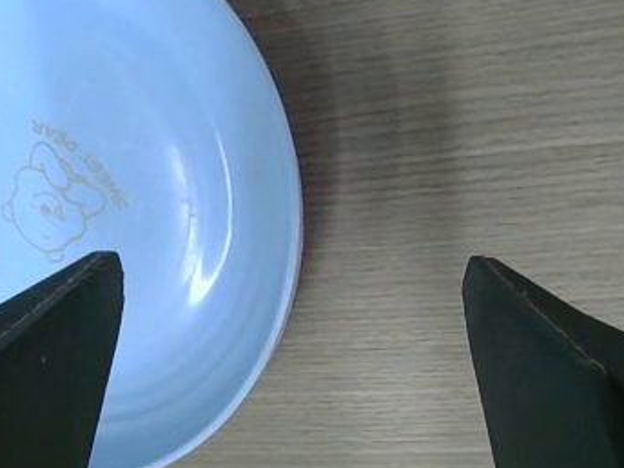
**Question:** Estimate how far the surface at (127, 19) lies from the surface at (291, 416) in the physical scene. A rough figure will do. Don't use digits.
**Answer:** fifteen centimetres

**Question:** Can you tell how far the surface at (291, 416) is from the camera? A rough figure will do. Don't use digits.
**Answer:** twenty-six centimetres

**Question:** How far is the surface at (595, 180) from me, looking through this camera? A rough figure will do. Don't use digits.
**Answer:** twenty-two centimetres

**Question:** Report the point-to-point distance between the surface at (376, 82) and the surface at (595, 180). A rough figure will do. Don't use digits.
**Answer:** eight centimetres

